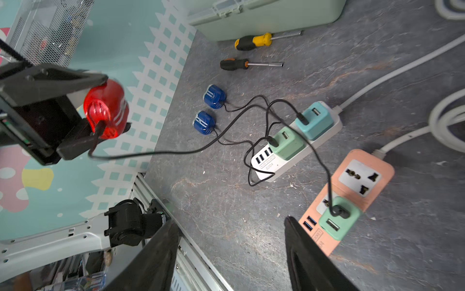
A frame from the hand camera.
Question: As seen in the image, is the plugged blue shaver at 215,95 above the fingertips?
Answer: Yes.

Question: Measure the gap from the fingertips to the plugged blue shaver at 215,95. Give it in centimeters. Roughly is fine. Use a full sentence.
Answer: The distance from the fingertips to the plugged blue shaver at 215,95 is 40 centimeters.

